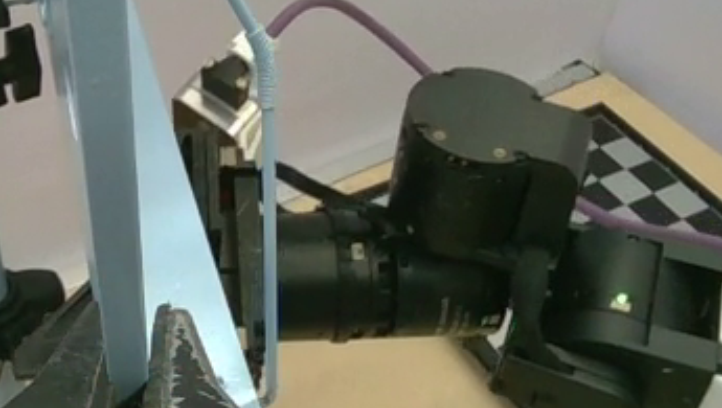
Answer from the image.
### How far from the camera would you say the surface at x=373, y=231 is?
Roughly 38.3 cm.

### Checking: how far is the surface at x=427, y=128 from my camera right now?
Roughly 34.0 cm.

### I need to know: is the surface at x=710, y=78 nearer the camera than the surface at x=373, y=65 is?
No.

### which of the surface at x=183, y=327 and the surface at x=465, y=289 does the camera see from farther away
The surface at x=465, y=289.

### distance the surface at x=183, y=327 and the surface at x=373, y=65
Roughly 76.5 cm.

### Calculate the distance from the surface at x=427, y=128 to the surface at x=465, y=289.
Roughly 7.8 cm.

